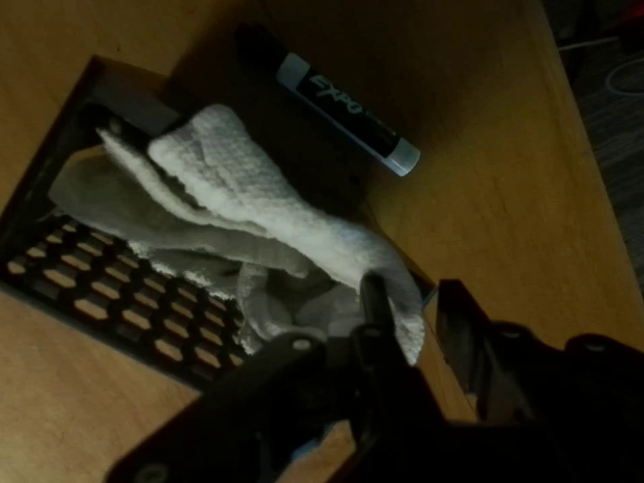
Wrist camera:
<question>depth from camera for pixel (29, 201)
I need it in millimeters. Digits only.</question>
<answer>155</answer>
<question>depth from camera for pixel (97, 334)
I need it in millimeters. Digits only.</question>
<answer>165</answer>
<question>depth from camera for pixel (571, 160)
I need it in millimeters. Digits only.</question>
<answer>314</answer>
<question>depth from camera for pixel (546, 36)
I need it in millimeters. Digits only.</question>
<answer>291</answer>
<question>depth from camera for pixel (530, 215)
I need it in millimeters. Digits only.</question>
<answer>321</answer>
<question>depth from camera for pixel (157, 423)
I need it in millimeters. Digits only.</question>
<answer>326</answer>
